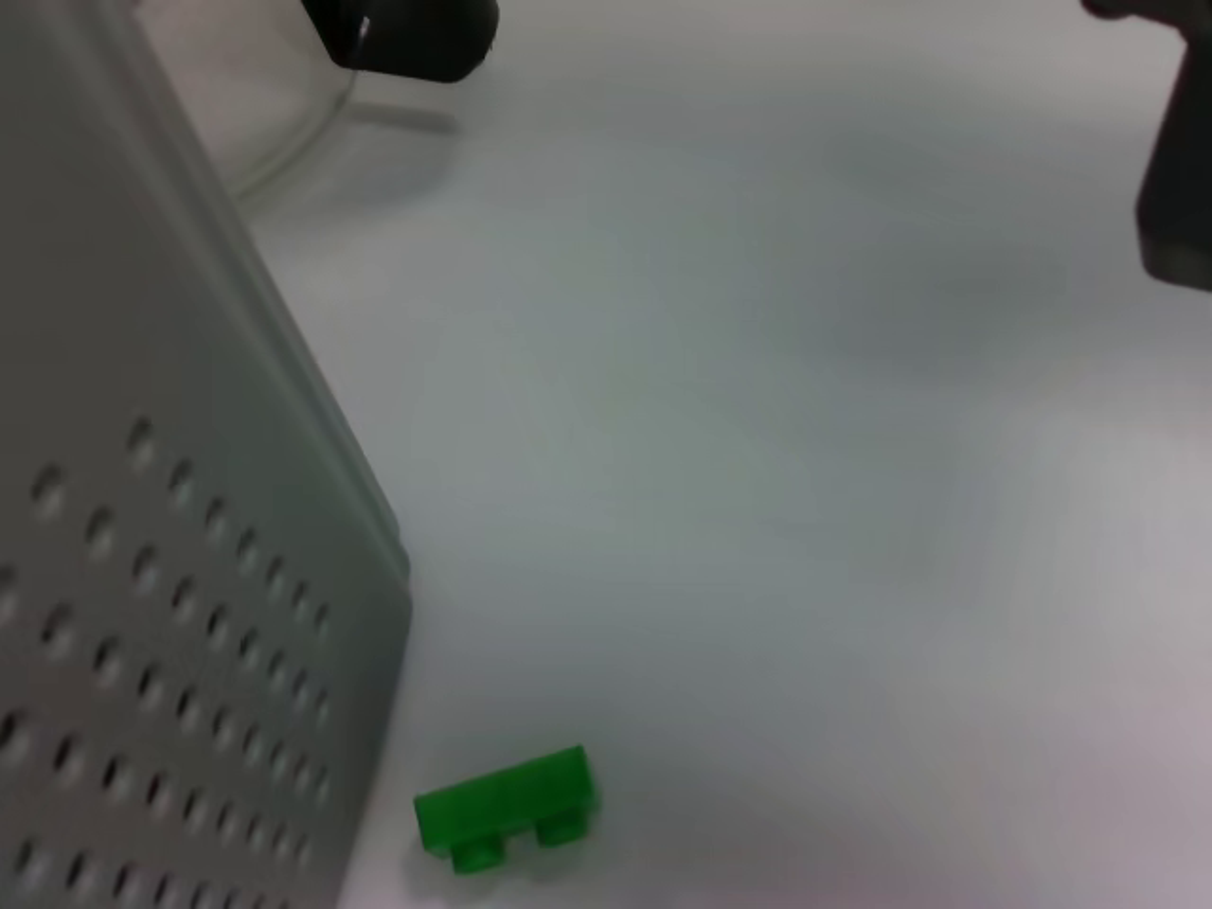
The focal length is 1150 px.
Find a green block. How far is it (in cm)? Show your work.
Location: (544, 794)
Opposite edges: (424, 841), (593, 787)
Size in pixels = √((593 - 424)² + (841 - 787)²) = 177 px
Real size ≈ 3.1 cm
Depth = focal length × real size / size in pixels = 1150 × 3.1 / 177 = 20.1 cm
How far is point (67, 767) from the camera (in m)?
0.116
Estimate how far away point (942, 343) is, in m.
0.250
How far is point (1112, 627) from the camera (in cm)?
22.1
